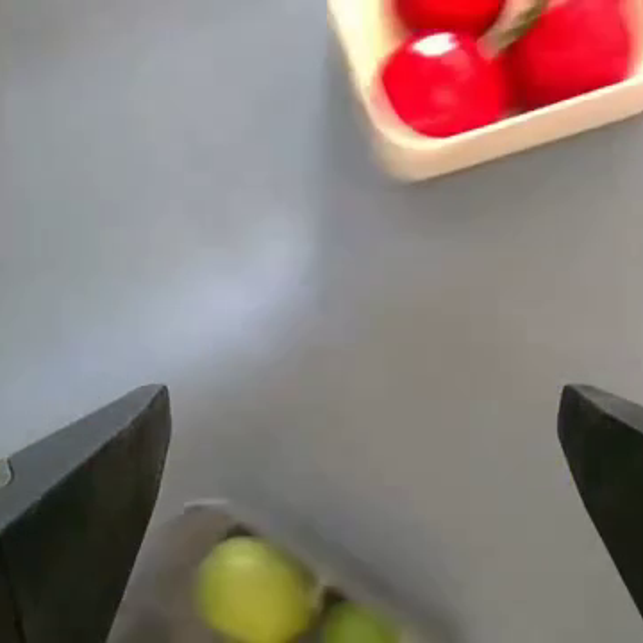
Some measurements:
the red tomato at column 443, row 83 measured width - 56 mm
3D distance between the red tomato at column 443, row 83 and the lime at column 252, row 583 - 258 mm
